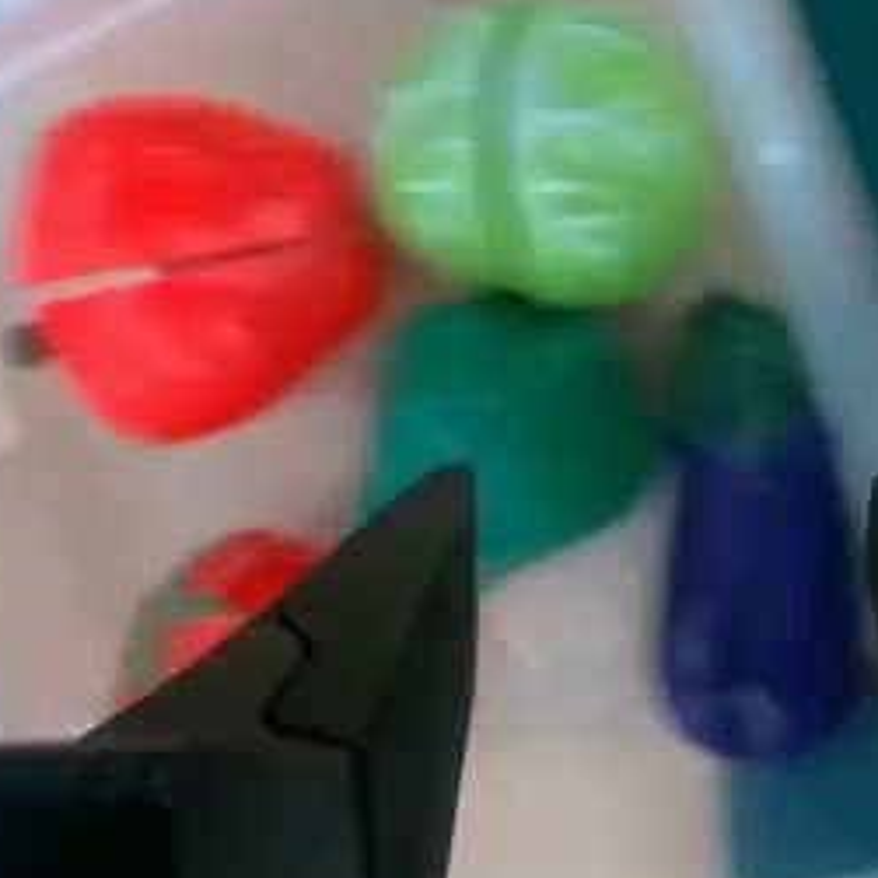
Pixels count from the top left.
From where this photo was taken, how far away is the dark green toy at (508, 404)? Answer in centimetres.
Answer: I'd say 17.3 cm.
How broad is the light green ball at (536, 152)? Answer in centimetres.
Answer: It measures about 5.2 cm.
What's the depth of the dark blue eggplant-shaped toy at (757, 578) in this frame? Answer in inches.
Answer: Roughly 6.9 in from the viewpoint.
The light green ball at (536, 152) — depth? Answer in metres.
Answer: Looks like 0.165 m.
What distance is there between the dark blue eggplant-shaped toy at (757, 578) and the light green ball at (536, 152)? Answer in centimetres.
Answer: Straight line: 7.3 cm.
